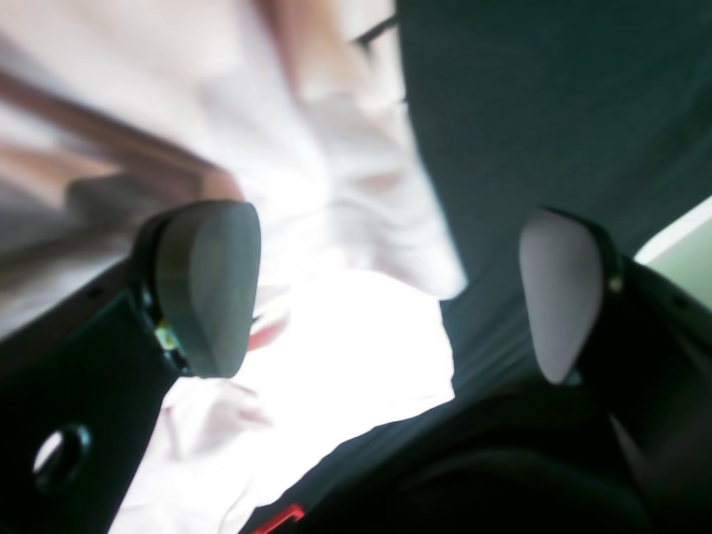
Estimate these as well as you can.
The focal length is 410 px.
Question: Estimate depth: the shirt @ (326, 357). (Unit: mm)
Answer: 230

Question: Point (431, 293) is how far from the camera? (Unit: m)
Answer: 0.246

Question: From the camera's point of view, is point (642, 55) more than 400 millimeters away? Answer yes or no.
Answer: No

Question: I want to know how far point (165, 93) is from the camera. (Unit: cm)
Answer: 10.9

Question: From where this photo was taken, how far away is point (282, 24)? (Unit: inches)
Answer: 4.4

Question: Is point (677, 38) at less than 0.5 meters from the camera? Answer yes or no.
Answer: Yes

